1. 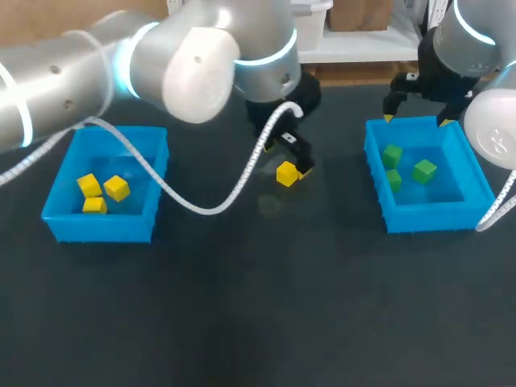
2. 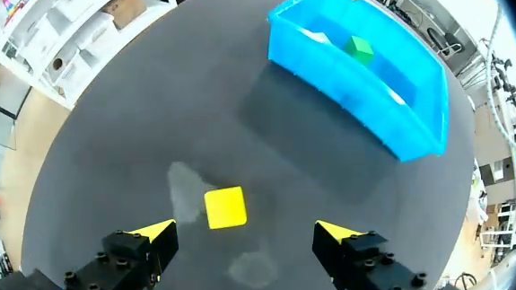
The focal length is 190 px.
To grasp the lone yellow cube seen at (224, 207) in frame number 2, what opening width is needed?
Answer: 3.4 centimetres
